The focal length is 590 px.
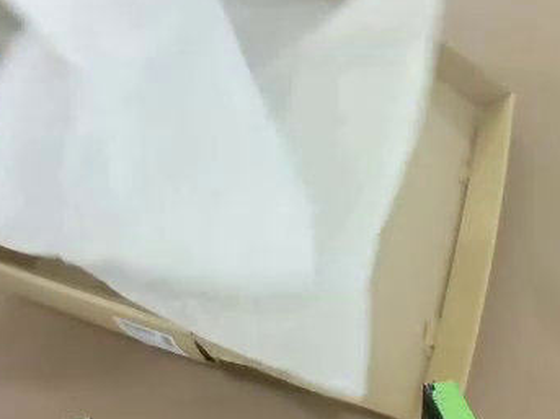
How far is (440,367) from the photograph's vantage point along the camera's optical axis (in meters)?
0.445

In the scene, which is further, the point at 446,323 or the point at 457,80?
the point at 457,80

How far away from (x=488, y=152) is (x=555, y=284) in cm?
13.7

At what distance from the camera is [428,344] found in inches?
18.36

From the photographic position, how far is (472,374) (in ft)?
1.553

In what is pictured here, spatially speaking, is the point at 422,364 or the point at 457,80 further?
the point at 457,80

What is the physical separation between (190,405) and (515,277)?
31.1 cm

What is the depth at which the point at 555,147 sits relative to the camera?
0.566 metres

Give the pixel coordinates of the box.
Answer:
[466, 232]

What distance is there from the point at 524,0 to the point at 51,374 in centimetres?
67.1

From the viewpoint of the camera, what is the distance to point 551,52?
0.620 metres

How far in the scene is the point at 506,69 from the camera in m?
0.611

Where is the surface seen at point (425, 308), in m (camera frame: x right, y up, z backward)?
(0.122, -0.082, -0.476)

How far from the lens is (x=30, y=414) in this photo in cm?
47.3

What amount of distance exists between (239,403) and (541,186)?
1.165 ft

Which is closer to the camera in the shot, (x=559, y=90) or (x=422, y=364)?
(x=422, y=364)

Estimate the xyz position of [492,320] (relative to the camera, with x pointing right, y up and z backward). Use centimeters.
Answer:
(18.8, -9.6, -49.3)

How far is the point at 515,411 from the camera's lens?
17.96 inches
